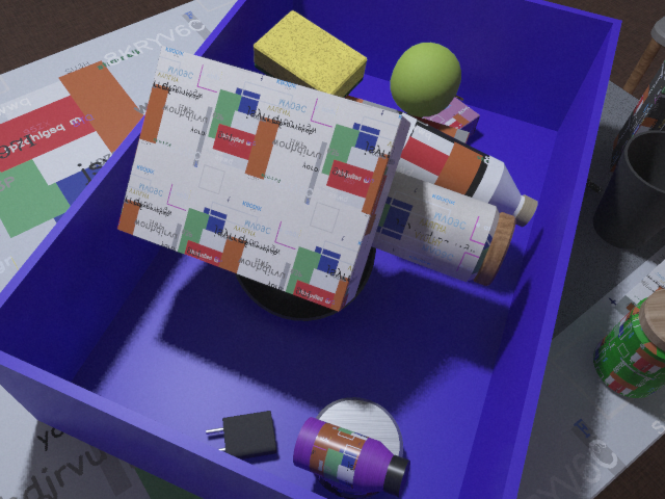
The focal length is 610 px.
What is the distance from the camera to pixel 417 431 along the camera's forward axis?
1.945 feet

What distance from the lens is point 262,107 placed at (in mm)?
492

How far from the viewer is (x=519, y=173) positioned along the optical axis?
784 mm

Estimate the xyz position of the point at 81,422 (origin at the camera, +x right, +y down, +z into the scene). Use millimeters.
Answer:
(-203, 140, 489)

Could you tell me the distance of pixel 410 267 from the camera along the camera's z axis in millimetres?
696

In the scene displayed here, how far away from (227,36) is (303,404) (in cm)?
39.9

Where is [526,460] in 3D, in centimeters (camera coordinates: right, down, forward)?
(18.2, 19.8, 58.8)

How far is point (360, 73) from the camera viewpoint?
67.9 cm

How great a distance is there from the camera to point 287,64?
2.156ft

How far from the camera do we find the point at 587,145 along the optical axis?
58.4 centimetres

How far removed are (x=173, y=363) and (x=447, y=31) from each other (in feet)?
1.692

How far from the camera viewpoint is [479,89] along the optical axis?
82.2cm

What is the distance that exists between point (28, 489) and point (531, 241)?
1.857 ft

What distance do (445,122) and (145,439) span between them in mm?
530

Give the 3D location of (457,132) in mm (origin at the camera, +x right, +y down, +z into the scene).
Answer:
(134, -125, 666)

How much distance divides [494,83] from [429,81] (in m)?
0.215

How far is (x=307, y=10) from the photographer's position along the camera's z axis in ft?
2.704
